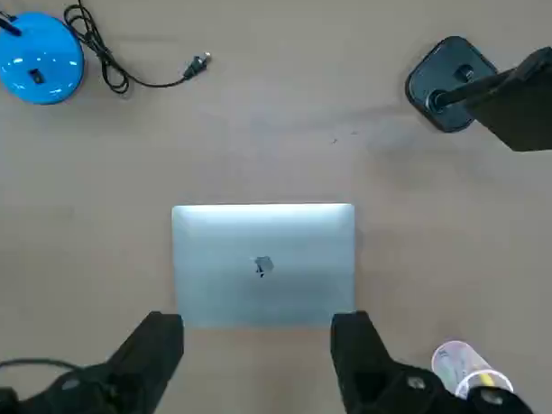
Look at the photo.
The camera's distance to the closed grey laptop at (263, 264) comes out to 590 millimeters.
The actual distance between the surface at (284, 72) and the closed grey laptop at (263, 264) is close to 318 millimeters.
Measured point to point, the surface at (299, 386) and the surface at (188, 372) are 202 millimeters apart.
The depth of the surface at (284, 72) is 565 millimeters.
